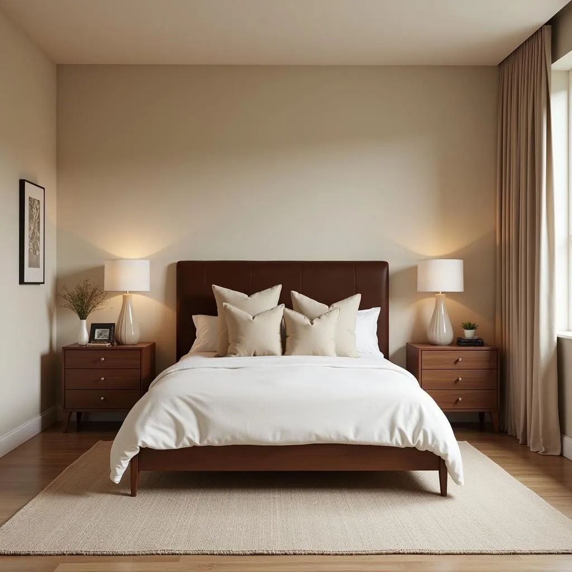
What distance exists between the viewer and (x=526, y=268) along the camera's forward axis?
14.5 feet

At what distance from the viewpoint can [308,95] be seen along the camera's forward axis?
508 centimetres

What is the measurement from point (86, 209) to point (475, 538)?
3.90 m

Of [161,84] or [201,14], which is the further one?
[161,84]

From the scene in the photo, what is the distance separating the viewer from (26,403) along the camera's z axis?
4.45 meters

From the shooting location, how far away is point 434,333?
15.7 feet

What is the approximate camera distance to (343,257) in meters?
5.07

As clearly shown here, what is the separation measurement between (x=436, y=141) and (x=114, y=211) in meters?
2.80

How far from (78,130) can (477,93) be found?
3394mm

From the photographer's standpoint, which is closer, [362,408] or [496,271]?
[362,408]

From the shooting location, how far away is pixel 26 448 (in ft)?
13.7

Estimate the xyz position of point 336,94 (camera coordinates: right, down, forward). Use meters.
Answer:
(0.43, -1.62, 5.08)

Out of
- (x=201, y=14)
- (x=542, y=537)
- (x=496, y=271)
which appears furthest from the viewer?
(x=496, y=271)

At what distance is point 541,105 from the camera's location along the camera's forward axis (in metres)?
4.23

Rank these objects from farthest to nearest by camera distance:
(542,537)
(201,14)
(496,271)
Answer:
(496,271) → (201,14) → (542,537)

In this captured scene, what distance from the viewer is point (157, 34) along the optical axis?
4371 mm

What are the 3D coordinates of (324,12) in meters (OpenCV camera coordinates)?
(0.26, -1.83, 4.00)

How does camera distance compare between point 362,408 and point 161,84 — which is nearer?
point 362,408

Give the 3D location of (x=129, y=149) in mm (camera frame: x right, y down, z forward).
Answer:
(-1318, -1153, 5059)

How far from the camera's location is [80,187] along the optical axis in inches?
199

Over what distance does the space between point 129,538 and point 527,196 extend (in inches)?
138

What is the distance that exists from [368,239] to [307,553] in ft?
9.89

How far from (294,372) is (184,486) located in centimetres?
88
